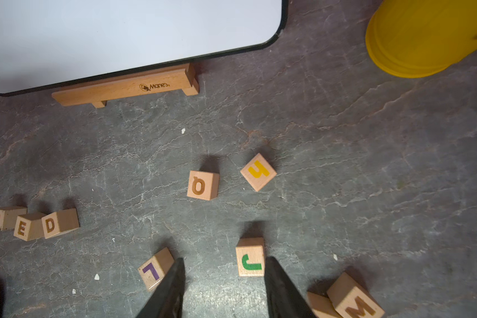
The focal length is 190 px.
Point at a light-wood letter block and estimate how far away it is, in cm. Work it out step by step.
Position in the image: (357, 307)
Endpoints: (342, 316), (366, 290)
Size in pixels = sqrt((366 - 342)^2 + (316 - 290)^2) = 35 px
True size ≈ 3.2 cm
Depth = focal length * true size / size in pixels = 190 * 3.2 / 35 = 17.4 cm
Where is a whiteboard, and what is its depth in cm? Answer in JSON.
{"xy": [30, 44], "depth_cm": 20.9}
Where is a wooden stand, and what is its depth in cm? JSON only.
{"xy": [165, 79], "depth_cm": 21.0}
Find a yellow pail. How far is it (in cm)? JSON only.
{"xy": [422, 35], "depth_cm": 15.7}
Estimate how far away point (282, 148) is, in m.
0.229
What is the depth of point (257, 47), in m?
0.193
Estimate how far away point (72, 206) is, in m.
0.301
